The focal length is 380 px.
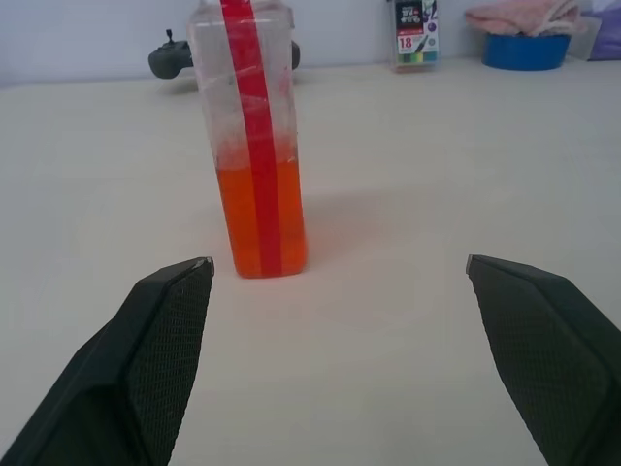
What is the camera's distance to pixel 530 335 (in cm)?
7.4

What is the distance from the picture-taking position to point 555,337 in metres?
0.07

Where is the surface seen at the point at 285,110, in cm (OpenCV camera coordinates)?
(-1.3, -6.1, 18.9)

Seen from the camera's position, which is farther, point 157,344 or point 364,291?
point 364,291

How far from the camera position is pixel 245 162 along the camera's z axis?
0.646 ft

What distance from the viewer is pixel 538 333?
7.2 cm

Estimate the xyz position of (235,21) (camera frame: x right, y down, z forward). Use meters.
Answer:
(-0.033, -0.093, 0.166)

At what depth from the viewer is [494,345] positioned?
3.53 inches

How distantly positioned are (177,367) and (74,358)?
0.02 metres

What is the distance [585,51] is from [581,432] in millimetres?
755

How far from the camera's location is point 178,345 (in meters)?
0.08

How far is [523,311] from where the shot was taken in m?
0.08

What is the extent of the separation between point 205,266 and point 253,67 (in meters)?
0.12

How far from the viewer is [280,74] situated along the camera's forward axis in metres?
0.18

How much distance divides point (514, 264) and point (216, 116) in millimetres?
149

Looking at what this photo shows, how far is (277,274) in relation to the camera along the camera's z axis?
223 millimetres

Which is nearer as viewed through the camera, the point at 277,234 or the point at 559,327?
the point at 559,327

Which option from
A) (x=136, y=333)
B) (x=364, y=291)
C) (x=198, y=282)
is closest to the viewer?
(x=136, y=333)

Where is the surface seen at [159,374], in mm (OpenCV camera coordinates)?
(-27, 25, 68)

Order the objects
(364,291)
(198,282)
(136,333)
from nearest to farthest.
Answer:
(136,333)
(198,282)
(364,291)

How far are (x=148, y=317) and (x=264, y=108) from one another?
14.1 cm
